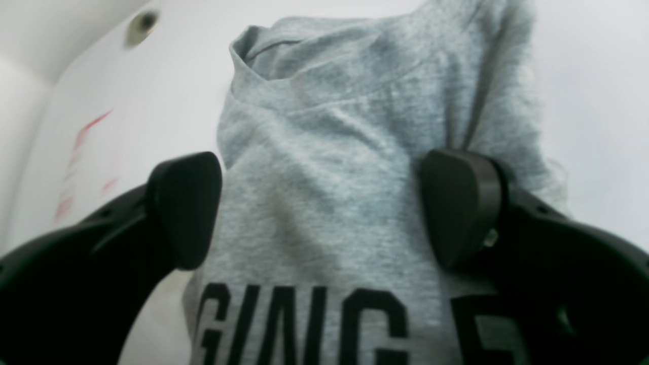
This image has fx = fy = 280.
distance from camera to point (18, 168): 34.8 centimetres
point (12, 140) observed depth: 35.9 centimetres
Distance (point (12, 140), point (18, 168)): 4.5 centimetres
